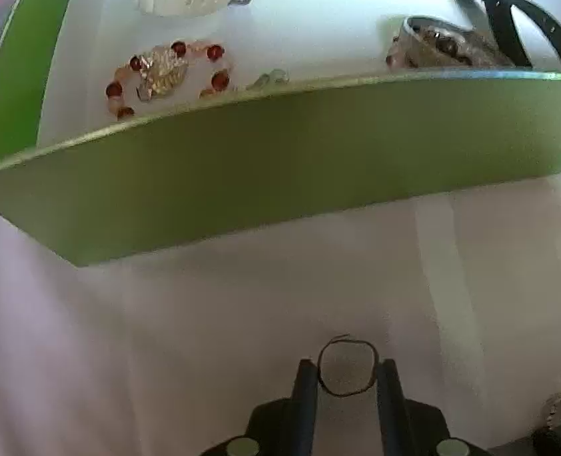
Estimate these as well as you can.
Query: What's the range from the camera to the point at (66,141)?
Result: 81 mm
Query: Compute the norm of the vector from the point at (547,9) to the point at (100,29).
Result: 268 mm
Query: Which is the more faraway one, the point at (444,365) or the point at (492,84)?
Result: the point at (444,365)
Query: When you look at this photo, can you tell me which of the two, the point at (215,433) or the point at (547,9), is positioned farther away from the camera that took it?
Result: the point at (547,9)
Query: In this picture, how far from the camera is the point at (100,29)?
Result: 194 mm
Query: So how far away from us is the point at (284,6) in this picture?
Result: 195 mm
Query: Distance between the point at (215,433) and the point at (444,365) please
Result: 82 mm
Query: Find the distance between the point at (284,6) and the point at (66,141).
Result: 157 mm
